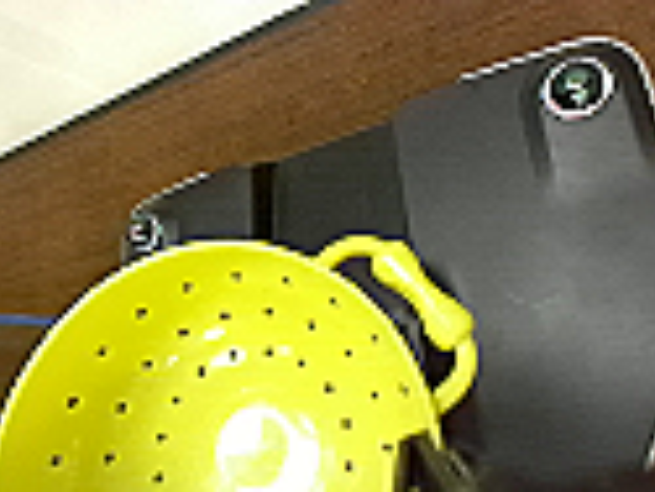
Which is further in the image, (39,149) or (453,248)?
(39,149)

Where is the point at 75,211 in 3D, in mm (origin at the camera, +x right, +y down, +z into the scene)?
(-528, -72, 1038)

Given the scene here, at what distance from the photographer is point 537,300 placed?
385mm

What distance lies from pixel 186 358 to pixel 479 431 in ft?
0.977

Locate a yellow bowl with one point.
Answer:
(212, 379)

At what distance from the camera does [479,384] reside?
390 mm

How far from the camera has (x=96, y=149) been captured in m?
1.019

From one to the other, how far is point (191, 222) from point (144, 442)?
49.2 centimetres

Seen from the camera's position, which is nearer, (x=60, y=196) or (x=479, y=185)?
(x=479, y=185)

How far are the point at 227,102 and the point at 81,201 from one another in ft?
1.333

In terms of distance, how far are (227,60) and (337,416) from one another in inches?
33.25

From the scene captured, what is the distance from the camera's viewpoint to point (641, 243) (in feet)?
1.163

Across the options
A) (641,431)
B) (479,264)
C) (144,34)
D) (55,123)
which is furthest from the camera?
(55,123)

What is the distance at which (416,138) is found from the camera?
0.475 metres

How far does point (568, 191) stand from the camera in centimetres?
39.1

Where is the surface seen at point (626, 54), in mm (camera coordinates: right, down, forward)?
(253, -163, 385)

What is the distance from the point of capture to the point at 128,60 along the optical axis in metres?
0.926

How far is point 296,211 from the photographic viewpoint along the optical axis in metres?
0.600
